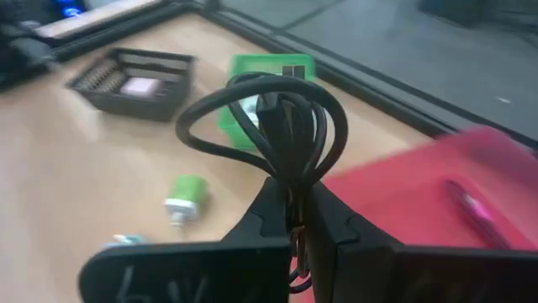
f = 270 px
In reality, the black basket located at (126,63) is 16 centimeters wide.
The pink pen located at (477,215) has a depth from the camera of 29 centimeters.
